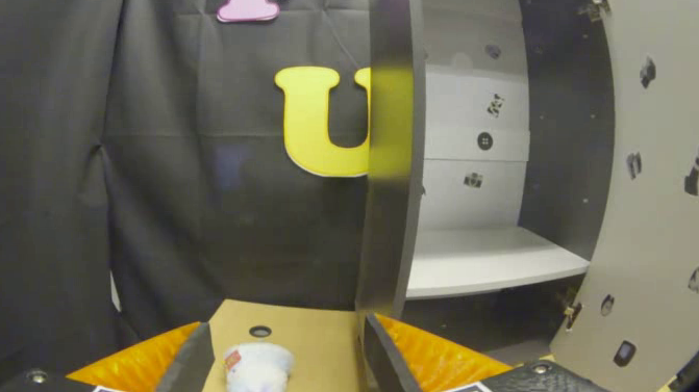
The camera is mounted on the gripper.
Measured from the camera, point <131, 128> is 75 centimeters away.
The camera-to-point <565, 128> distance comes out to 57 centimeters.
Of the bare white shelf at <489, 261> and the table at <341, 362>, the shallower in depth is the bare white shelf.
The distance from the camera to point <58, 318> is 55 centimeters.
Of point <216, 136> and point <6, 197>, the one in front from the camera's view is point <6, 197>.
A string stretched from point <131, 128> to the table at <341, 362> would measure 88 centimeters.
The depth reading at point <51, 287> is 54 centimeters.
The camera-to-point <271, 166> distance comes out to 84 centimeters.
